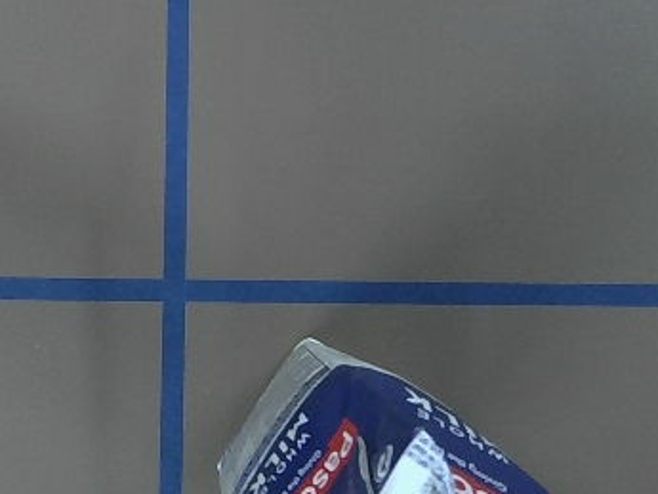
What's the camera depth reading for the surface at (630, 56), in centimetres? Tell me briefly.
Answer: 41.8 centimetres.
I need to know if the surface at (494, 342) is closer than 85 centimetres to the camera.
Answer: Yes
What is the distance between the camera and the surface at (145, 475), in centimetres? Tell me briefly.
Answer: It's roughly 38.6 centimetres from the lens.
